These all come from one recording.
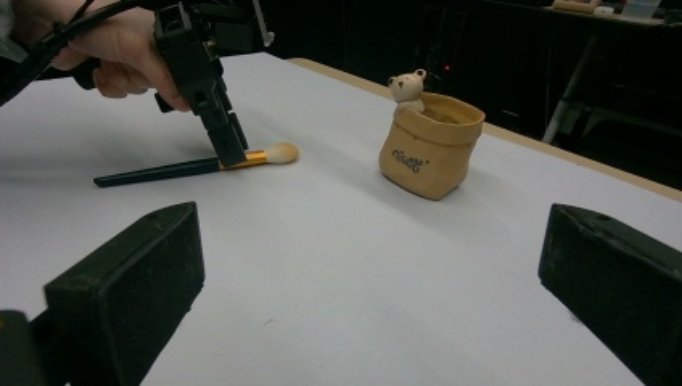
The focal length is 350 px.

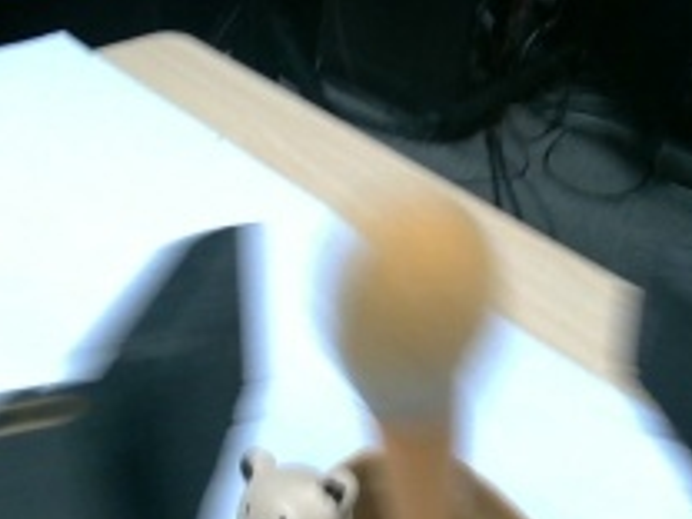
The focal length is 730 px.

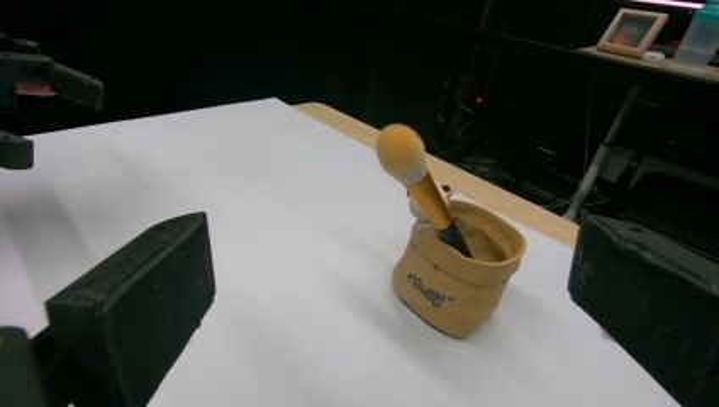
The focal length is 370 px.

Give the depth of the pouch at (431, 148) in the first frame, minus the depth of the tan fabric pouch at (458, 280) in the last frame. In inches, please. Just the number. 2.1
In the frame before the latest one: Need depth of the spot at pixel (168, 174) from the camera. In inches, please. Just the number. 17.2
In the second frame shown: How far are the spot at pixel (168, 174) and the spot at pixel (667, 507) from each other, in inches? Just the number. 12.5
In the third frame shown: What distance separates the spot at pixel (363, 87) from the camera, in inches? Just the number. 64.0
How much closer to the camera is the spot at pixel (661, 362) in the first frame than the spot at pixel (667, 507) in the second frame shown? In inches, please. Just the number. 8.7
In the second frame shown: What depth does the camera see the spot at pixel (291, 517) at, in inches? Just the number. 6.4
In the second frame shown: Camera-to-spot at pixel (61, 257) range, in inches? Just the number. 14.7
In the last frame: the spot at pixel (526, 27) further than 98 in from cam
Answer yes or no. no
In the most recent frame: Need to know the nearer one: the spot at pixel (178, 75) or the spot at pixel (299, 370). spot at pixel (299, 370)
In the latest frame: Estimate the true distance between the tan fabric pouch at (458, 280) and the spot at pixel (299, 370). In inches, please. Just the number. 4.7
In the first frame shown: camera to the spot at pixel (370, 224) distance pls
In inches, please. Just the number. 11.4
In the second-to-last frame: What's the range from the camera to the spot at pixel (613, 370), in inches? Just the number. 14.2
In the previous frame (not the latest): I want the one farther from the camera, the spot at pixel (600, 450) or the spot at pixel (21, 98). spot at pixel (21, 98)
